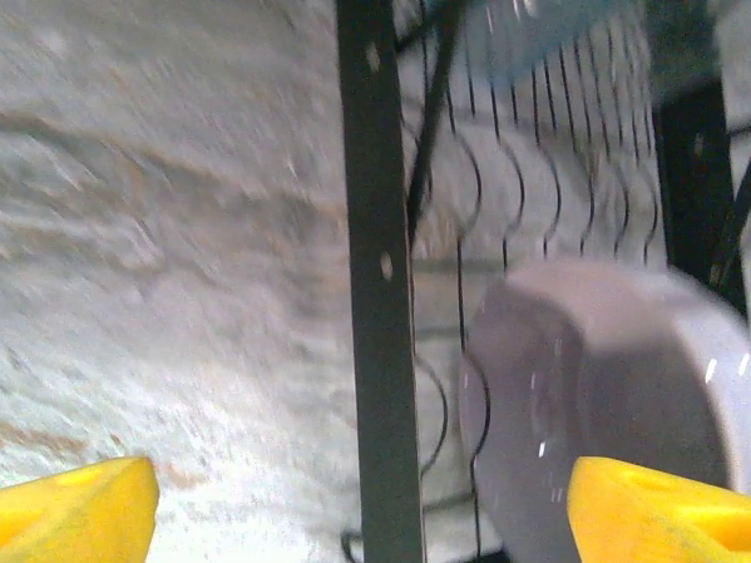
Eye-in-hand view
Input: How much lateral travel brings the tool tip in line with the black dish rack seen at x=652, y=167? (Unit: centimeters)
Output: 24.8 centimeters to the right
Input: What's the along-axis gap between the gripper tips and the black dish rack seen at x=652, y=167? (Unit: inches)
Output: 14.1 inches
